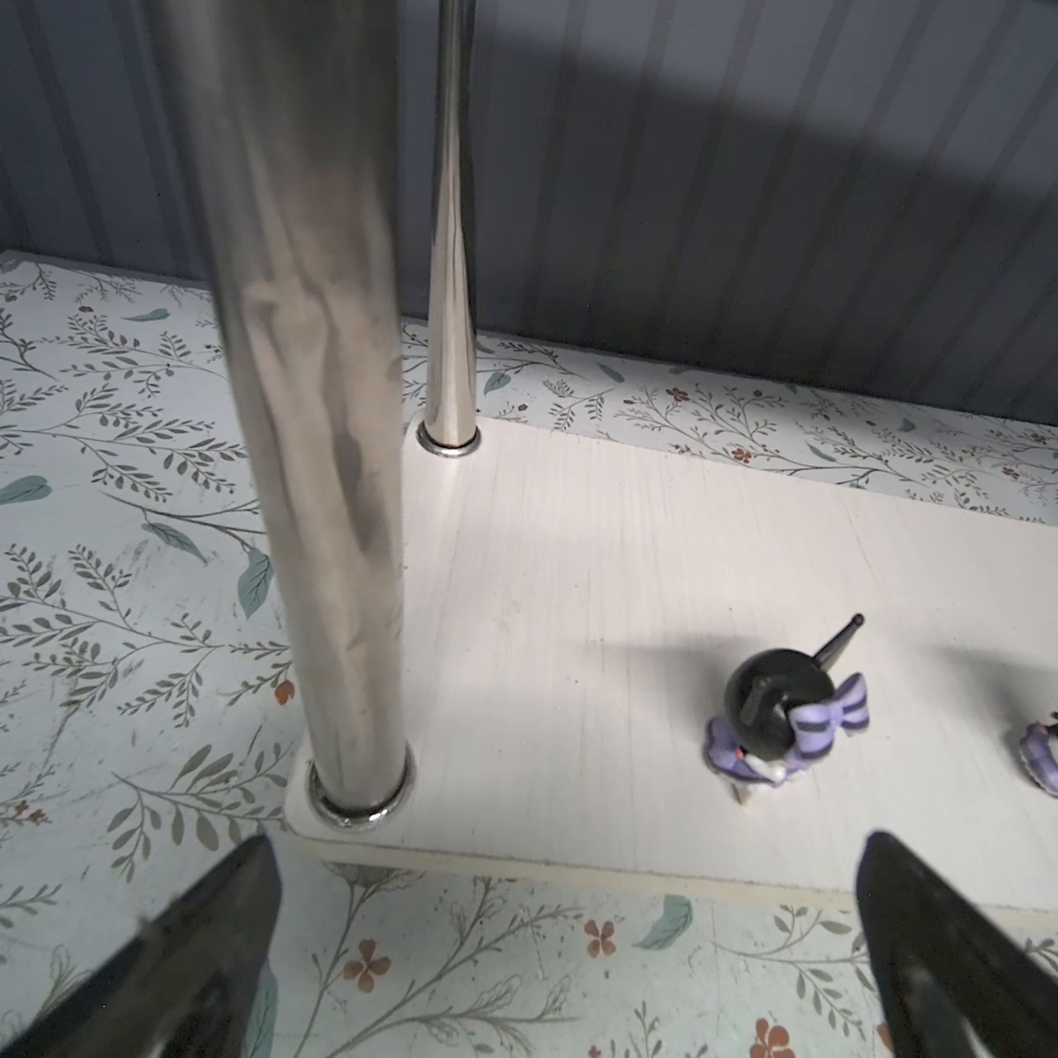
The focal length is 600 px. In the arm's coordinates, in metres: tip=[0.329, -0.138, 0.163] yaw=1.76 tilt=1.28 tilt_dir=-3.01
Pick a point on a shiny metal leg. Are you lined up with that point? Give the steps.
Shiny metal leg: at (280, 75)
Where the gripper would land if it went straight down: (474, 1043)
Error right in the picture ≈ -0.043 m
Error up in the picture ≈ 0.036 m
Picture right, in the arm's axes = (cos(yaw), sin(yaw)) = (cos(1.76), sin(1.76)) = (-0.188, 0.982)
Picture up, in the arm's axes = (-sin(yaw), cos(yaw)) = (-0.982, -0.188)
Move = error right × picture right + error up × picture up = -0.043 × (-0.188, 0.982) + 0.036 × (-0.982, -0.188) = (-0.027, -0.049) m
Target = tip + move = (0.329, -0.138) + (-0.027, -0.049) = (0.302, -0.187) m
Length of the move = √((-0.027)² + (-0.049)²) = 0.056 m
Lined up (within 0.02 m)? 0.056 ≥ 0.02, so no
